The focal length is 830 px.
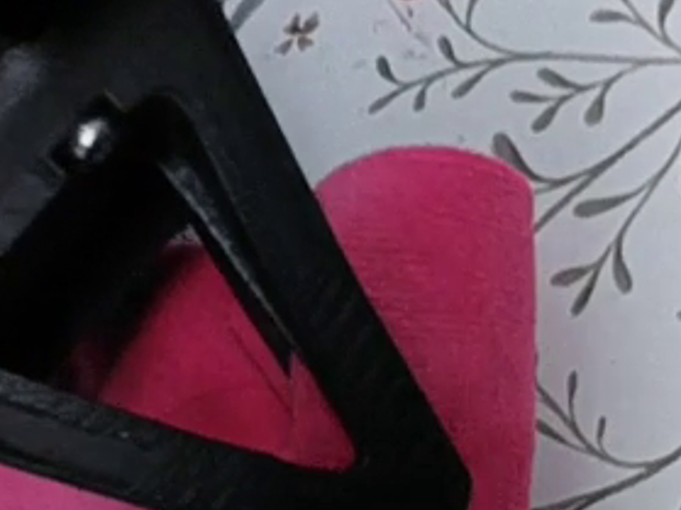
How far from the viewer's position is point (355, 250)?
106 mm

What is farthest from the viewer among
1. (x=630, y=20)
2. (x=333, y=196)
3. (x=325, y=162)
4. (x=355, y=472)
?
(x=325, y=162)

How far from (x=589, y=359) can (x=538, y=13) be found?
0.222 ft

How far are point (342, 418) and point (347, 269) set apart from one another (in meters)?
0.017

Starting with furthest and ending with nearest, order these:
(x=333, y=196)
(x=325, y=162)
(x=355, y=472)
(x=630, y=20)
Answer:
1. (x=325, y=162)
2. (x=630, y=20)
3. (x=333, y=196)
4. (x=355, y=472)

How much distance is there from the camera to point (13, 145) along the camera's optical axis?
0.085m

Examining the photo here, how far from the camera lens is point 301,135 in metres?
0.165

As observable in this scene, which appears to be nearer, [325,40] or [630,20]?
[630,20]

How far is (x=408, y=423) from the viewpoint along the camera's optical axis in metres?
0.094

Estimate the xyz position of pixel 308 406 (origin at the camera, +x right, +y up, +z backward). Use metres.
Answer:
(-0.004, -0.018, -0.097)

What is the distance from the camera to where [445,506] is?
0.093 meters

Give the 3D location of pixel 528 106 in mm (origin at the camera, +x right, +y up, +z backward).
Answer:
(33, 27, -143)

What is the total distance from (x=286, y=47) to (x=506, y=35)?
0.164ft

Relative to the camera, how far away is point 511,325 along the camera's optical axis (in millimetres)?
104

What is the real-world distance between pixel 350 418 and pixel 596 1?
3.77 inches

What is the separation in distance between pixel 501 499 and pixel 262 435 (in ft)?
0.124

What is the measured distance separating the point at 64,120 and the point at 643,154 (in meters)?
0.090

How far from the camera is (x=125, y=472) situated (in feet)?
0.274

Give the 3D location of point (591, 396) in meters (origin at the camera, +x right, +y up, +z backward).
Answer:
(0.038, -0.021, -0.120)

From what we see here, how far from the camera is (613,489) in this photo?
11.4 cm

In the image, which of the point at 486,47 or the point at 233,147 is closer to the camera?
the point at 233,147

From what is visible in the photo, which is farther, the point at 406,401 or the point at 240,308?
the point at 240,308

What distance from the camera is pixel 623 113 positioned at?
0.440 ft
